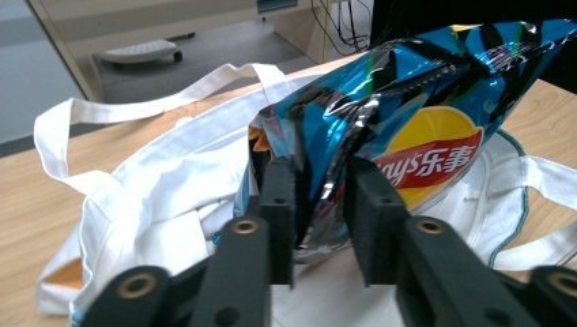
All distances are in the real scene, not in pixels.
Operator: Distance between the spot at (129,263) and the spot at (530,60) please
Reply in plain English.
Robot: The direct distance between the spot at (129,263) and the spot at (530,60) works out to 23.8 centimetres.
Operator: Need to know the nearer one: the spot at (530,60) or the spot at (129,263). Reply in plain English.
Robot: Of the spot at (530,60) and the spot at (129,263), the shallower in depth is the spot at (530,60).
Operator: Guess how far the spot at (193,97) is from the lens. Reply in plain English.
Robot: Judging by eye, the spot at (193,97) is 41.4 centimetres from the camera.
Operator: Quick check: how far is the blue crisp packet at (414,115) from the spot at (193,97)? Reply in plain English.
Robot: The distance separating the blue crisp packet at (414,115) and the spot at (193,97) is roughly 36.8 centimetres.
